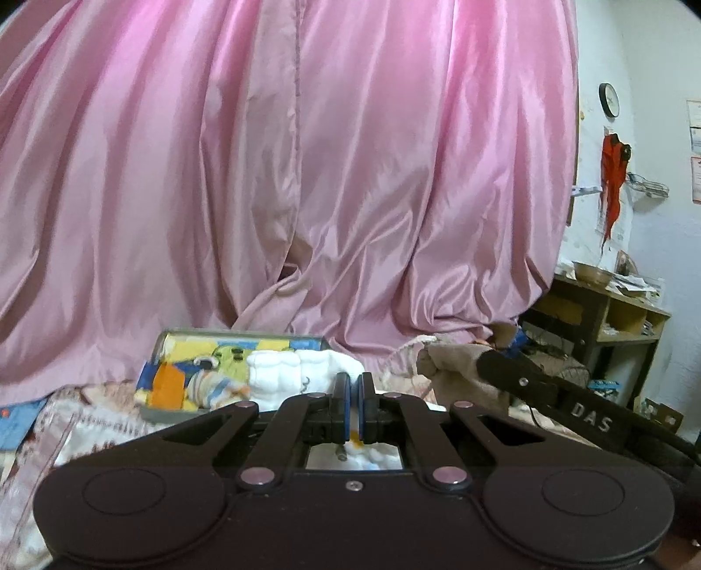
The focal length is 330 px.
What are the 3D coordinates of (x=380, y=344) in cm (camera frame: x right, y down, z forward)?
(5.8, 9.6, 74.3)

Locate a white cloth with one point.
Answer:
[302, 373]

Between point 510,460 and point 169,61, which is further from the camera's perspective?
point 169,61

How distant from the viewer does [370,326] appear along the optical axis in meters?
0.815

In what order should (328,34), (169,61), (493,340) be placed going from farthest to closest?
1. (493,340)
2. (328,34)
3. (169,61)

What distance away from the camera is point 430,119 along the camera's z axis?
0.680 m

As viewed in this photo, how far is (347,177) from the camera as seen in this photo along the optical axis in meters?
0.749

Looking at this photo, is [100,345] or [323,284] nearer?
[100,345]

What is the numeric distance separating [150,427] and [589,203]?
1745 mm

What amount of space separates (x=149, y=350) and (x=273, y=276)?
31.7 centimetres

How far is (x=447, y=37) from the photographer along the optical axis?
0.623 m

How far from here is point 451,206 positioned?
0.745m

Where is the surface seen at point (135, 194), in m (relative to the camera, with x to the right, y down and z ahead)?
(-0.422, -0.206, 0.503)

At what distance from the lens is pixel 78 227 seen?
0.444 metres

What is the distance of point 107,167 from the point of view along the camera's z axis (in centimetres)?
45.4

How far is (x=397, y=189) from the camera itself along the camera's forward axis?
2.406 ft

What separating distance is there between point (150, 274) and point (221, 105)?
38.1 cm

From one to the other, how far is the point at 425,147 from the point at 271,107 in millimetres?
363
